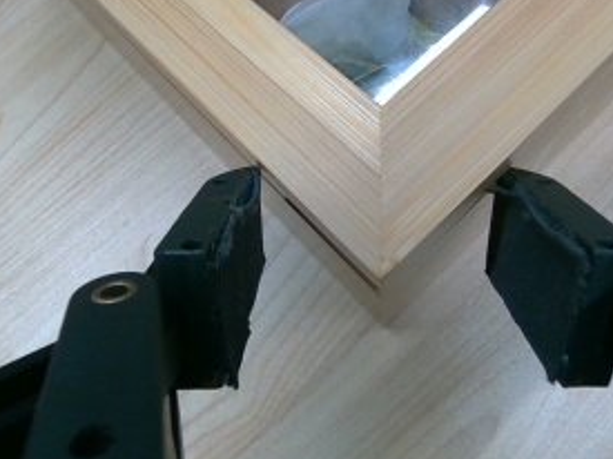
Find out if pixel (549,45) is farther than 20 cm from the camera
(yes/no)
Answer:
No.
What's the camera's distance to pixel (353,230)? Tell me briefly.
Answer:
Pixel (353,230) has a depth from the camera of 10.1 cm.
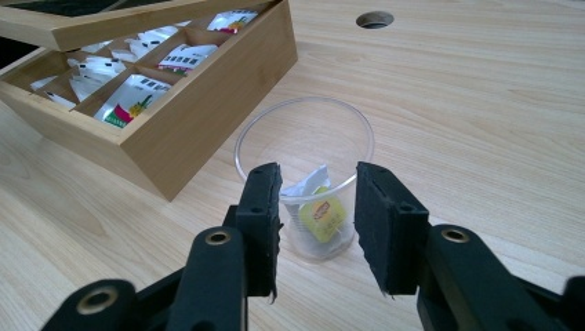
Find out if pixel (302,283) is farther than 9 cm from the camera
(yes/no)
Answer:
Yes.
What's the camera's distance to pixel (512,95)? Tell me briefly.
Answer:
Pixel (512,95) has a depth from the camera of 27.4 cm.
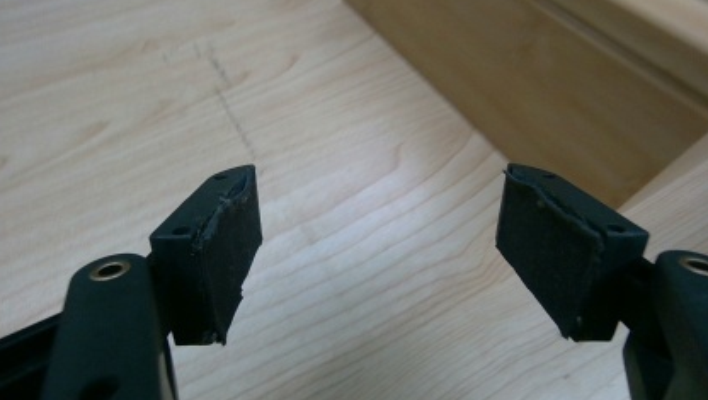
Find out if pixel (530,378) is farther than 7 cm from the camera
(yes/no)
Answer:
Yes.
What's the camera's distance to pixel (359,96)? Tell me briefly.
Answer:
Pixel (359,96) has a depth from the camera of 21.7 cm.
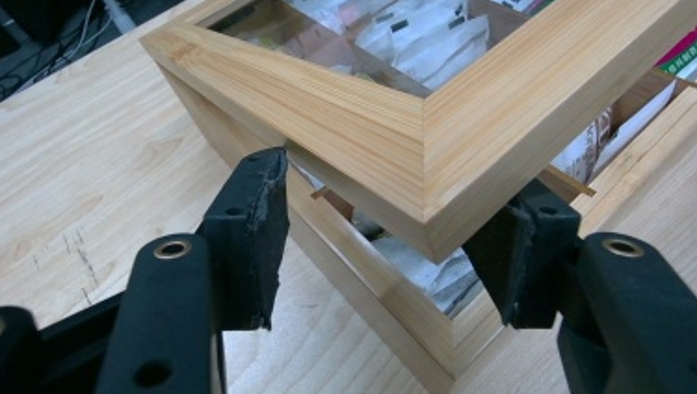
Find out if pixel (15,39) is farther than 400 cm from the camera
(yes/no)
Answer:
No.
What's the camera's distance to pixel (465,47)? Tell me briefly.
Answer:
Pixel (465,47) has a depth from the camera of 19.9 cm.
